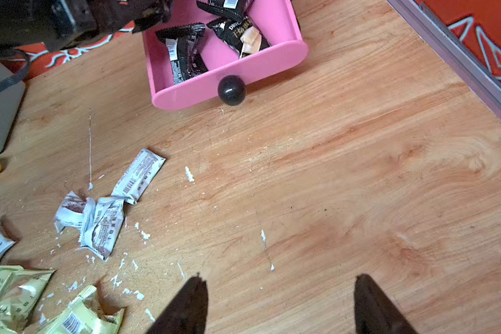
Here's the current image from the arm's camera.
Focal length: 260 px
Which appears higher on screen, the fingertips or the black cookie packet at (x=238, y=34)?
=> the black cookie packet at (x=238, y=34)
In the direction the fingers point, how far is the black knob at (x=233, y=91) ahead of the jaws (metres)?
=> 0.201
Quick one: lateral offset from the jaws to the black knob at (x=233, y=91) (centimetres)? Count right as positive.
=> -4.9
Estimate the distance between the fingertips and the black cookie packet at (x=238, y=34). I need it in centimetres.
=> 24.8
